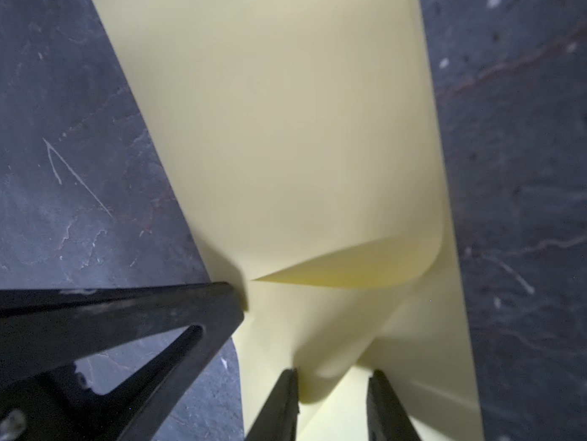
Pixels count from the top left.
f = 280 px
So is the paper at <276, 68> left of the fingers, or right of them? Left.
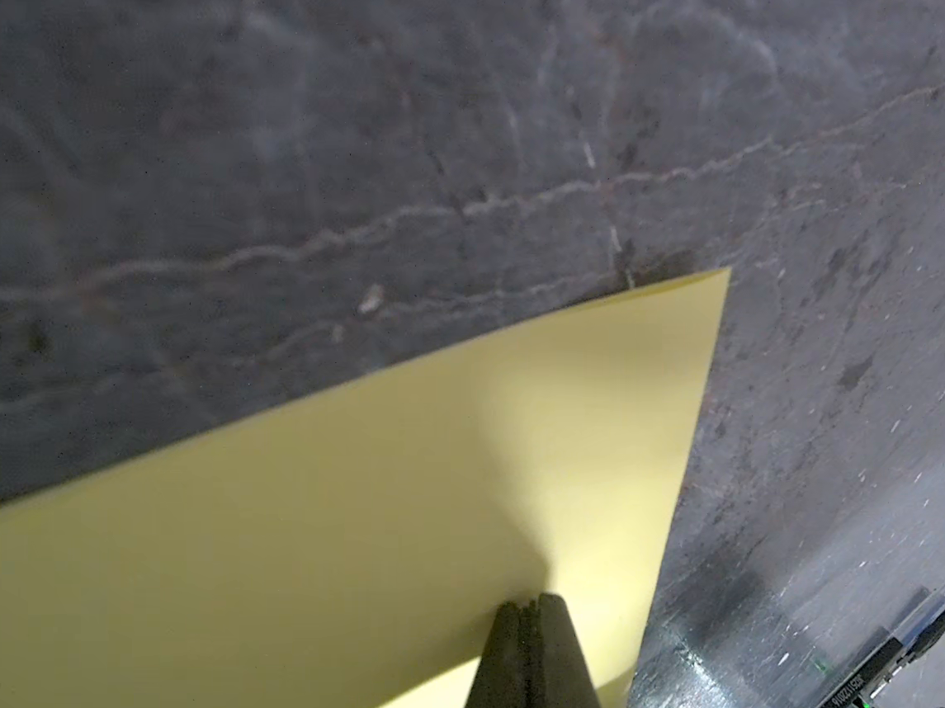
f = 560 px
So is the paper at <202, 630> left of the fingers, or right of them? Left.
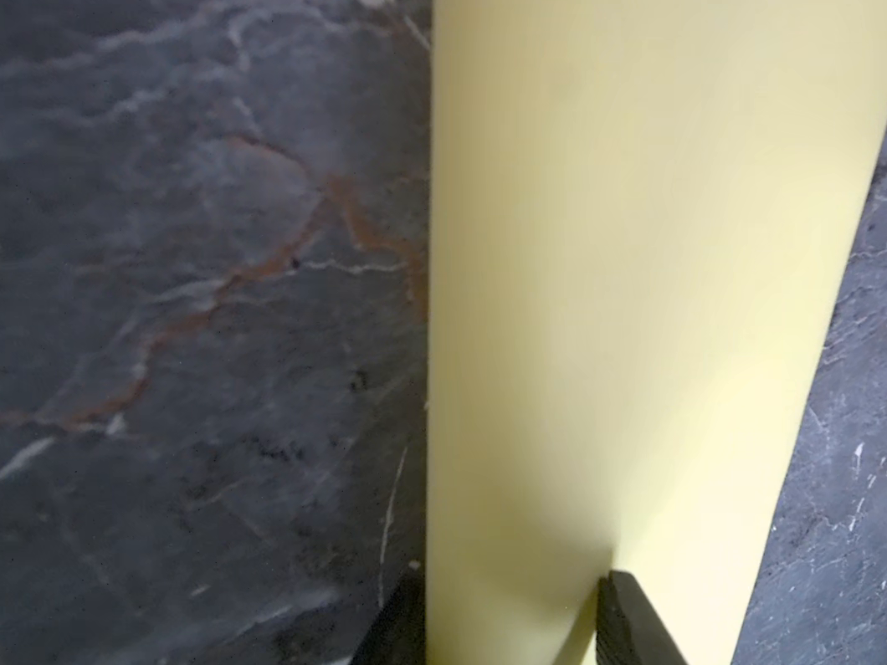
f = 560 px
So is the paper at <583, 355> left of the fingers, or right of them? Right.
